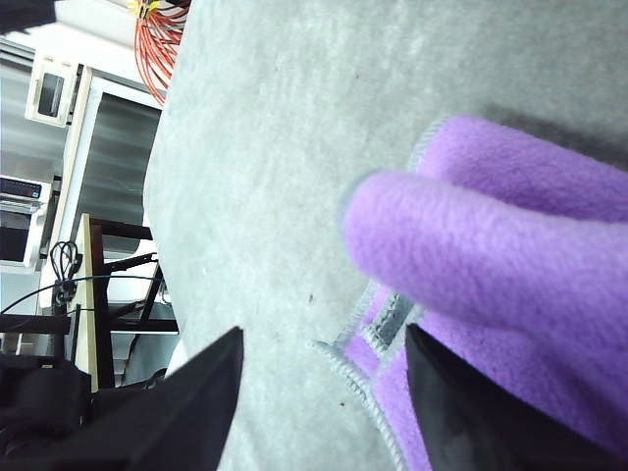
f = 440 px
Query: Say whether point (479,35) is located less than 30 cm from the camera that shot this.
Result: Yes.
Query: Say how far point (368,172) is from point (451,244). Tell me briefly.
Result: It comes to 12.1 cm.
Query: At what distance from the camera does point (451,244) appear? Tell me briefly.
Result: It's about 9.8 cm away.
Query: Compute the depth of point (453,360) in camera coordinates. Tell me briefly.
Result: Looks like 10.2 cm.
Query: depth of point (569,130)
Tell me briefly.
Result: It's roughly 13.6 cm from the lens.
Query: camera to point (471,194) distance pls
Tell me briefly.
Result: Maybe 10.6 cm.
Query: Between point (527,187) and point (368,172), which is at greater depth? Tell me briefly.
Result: Point (368,172) is farther.
